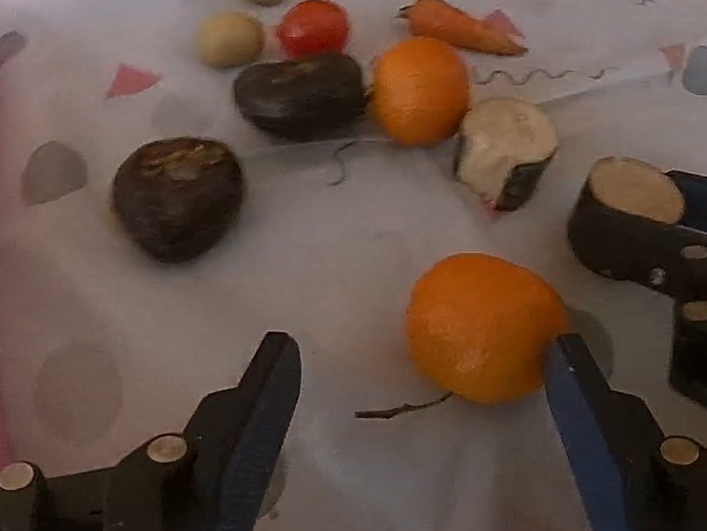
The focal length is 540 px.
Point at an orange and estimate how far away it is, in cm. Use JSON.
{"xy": [480, 319], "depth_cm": 12.2}
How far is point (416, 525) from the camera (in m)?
0.117
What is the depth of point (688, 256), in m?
0.118
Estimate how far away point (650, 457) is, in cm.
7.3
